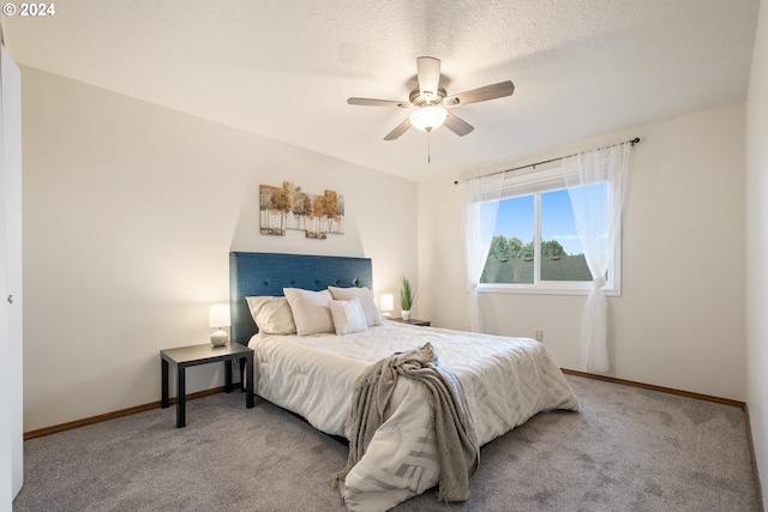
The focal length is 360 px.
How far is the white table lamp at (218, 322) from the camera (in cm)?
310.4
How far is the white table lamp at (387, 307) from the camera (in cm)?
458.2
